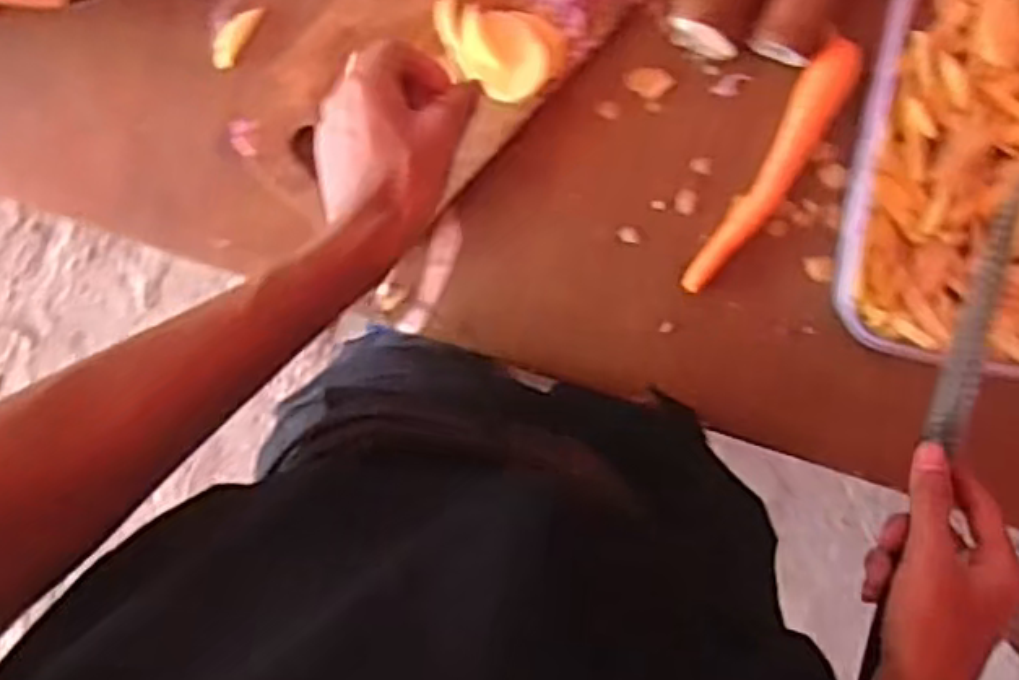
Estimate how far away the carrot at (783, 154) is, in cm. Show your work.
Edge pixels: (852, 40), (692, 295)
Actual span ≈ 19.5 cm
Span in pixels = √((852 - 692)² + (295 - 40)²) = 301 px
Focal length ≈ 1000 px
Depth = focal length × actual span / span in pixels = 1000 × 19.5 / 301 = 64.8 cm
